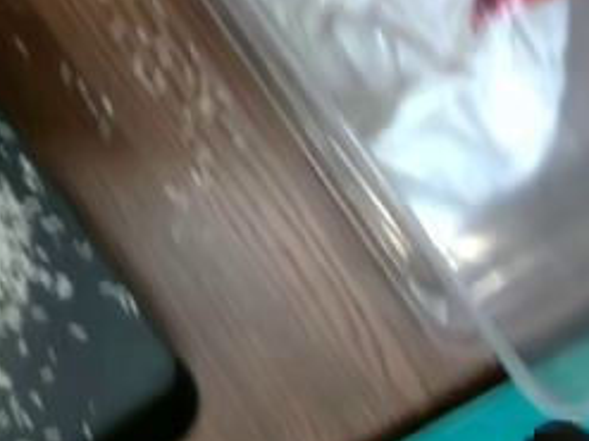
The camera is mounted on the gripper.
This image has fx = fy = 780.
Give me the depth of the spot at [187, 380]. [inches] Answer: 14.7 inches.
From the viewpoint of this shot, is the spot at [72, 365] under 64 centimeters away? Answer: Yes.
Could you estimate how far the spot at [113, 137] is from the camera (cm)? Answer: 34.8 centimeters.
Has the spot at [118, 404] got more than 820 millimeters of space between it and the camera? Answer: No.
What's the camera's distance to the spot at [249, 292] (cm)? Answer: 37.2 centimeters.
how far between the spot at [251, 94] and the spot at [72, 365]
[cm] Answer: 15.3 centimeters.
